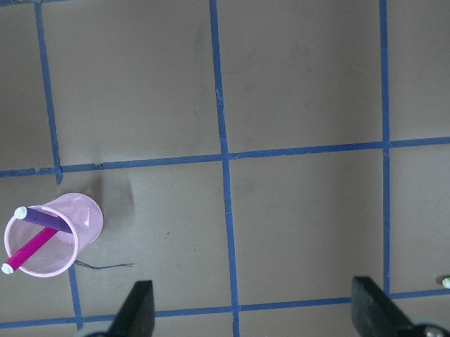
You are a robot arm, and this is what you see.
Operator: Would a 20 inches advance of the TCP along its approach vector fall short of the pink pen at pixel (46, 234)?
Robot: no
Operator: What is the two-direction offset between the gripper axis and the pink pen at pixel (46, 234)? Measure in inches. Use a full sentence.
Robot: Aligning the claw with the pink pen at pixel (46, 234) in the end effector's frame takes 9.5 inches to the left and 2.1 inches down.
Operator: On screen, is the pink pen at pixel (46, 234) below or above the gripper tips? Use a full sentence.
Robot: In the image, the pink pen at pixel (46, 234) is above the gripper tips.
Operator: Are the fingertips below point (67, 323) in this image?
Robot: No.
